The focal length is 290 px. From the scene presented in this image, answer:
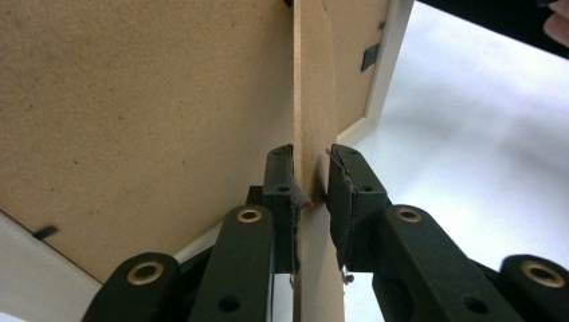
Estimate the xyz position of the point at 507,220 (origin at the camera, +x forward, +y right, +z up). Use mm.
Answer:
(219, 169, -45)

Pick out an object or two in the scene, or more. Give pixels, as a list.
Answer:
- thin stand [316,134]

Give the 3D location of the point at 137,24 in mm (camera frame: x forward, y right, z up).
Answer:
(108, -55, 51)

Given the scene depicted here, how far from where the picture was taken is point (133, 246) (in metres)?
0.164

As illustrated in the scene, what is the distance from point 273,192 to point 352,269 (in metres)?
0.032

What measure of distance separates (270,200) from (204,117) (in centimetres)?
8.9

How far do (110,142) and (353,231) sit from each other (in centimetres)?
10.7

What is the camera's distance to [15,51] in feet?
0.291

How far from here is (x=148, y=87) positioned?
0.123 meters

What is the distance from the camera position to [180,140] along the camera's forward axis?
149 millimetres

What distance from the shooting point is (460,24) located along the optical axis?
400 millimetres

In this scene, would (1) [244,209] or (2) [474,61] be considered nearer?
(1) [244,209]

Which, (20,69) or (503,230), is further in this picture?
(503,230)

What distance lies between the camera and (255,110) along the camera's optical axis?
0.174m

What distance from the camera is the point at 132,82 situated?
11.7 cm

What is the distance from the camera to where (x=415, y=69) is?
0.326 meters

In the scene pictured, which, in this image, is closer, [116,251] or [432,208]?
[116,251]

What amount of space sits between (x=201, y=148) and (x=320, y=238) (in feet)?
0.305
